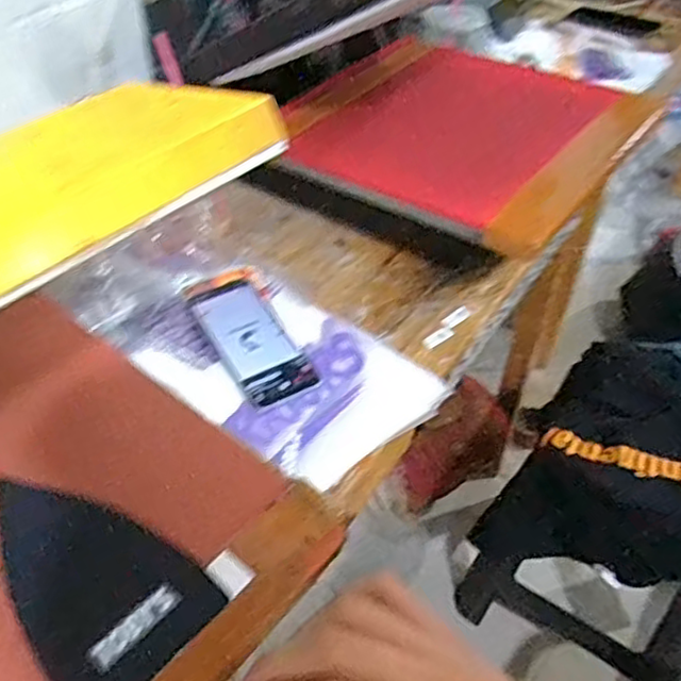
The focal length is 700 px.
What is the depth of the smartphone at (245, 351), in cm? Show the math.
Opposite edges: (212, 287), (289, 397)
True size across the line of sight ~ 13.9 cm
Size in pixels = sqrt((289 - 212)**2 + (397 - 287)**2) = 134 px
Distance = focal length * true size / size in pixels = 700 * 13.9 / 134 = 72.6 cm
